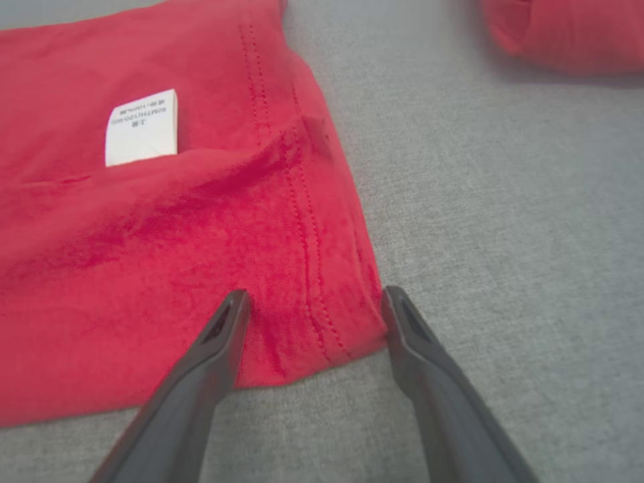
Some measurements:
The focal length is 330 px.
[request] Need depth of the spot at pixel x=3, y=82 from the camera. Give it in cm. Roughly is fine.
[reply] Roughly 16 cm.
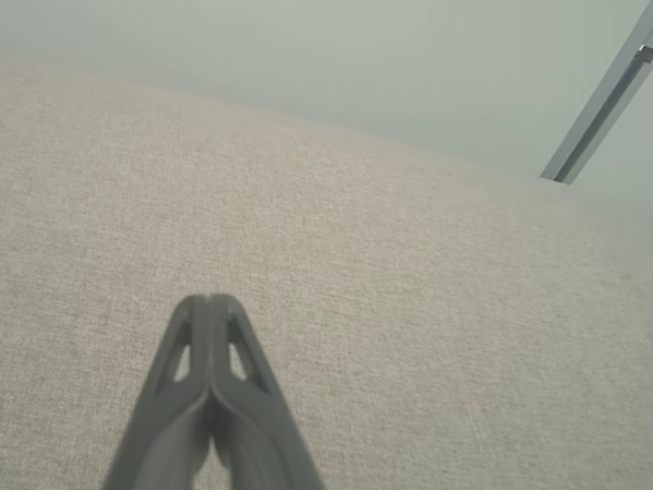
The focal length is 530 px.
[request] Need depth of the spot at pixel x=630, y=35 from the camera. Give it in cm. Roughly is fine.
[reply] Roughly 86 cm.
